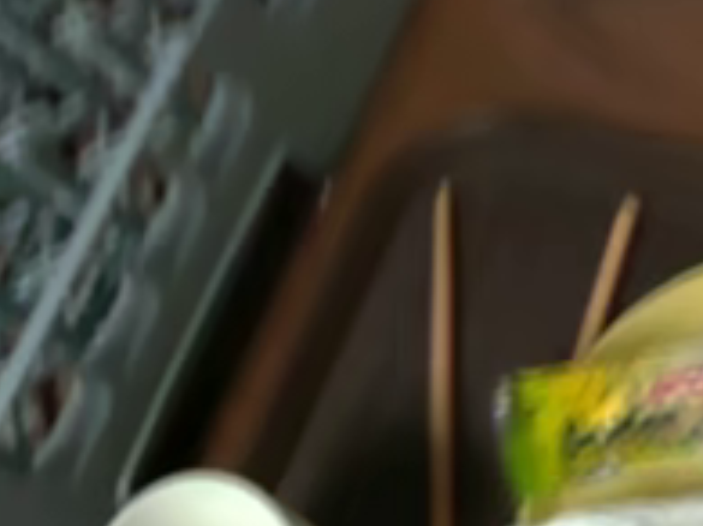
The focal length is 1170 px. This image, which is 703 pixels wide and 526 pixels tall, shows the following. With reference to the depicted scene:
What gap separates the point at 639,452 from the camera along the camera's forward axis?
36.8 centimetres

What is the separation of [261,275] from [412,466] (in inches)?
4.04

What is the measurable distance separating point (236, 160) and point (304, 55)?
5.2 cm

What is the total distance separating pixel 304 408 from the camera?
451 millimetres

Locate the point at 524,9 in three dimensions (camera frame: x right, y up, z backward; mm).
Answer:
(73, 105, -484)

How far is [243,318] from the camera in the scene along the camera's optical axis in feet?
1.545

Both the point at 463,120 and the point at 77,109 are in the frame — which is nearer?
the point at 463,120

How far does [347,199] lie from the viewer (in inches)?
18.92

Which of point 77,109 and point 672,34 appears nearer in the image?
point 672,34

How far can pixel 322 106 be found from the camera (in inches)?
18.79

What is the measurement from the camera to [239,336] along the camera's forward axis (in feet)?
1.547

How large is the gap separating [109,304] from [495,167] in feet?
0.508

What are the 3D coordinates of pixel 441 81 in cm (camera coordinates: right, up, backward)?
(3.9, 7.5, -48.7)

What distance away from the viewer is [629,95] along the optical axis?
44.8 cm

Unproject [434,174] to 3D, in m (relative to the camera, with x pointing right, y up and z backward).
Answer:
(0.034, 0.035, -0.468)

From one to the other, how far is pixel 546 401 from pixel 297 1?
0.183 metres

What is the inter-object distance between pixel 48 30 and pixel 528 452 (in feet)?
1.063

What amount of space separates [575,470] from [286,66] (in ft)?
0.624

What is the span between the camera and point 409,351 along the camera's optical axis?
0.443 metres

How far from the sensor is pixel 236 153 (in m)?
0.444
